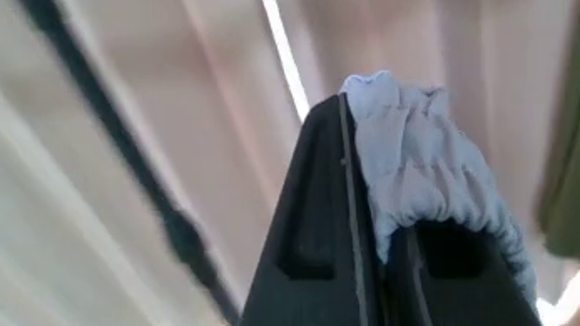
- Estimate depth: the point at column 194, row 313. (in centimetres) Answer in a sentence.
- Looking through the camera, the point at column 194, row 313 is about 118.0 cm away.
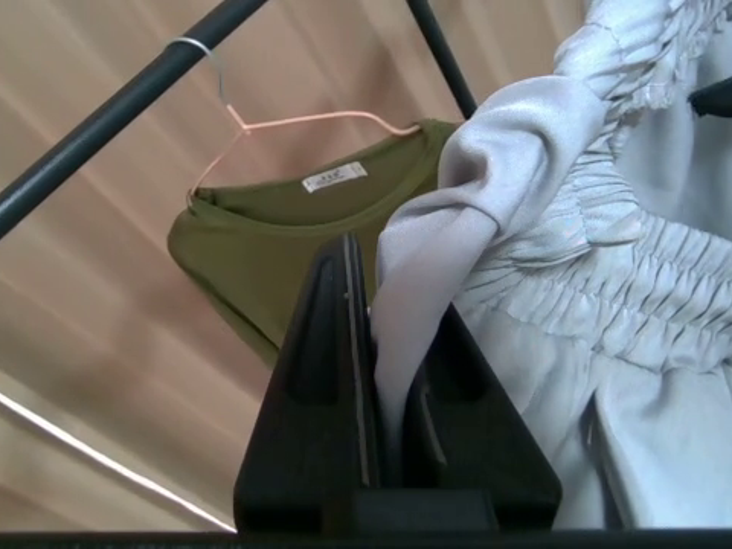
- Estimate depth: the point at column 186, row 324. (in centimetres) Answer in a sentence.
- Looking through the camera, the point at column 186, row 324 is about 69.9 cm away.
